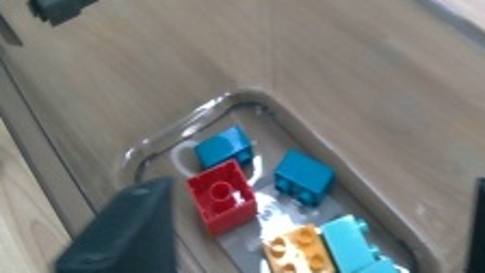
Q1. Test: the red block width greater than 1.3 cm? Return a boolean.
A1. true

